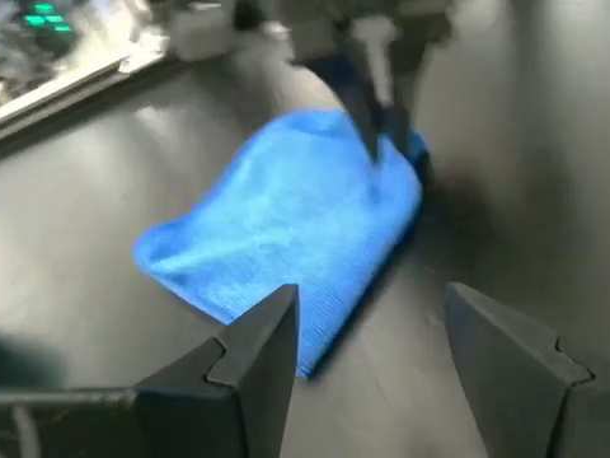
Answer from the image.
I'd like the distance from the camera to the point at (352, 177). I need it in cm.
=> That's 22.9cm.
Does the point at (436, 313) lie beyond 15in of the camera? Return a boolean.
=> false
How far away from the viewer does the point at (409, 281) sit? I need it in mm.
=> Estimated at 183mm.
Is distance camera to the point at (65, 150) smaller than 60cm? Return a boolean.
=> true
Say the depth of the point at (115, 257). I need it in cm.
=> Maybe 29.3cm.
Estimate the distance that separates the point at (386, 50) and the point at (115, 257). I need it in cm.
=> Just about 22.5cm.
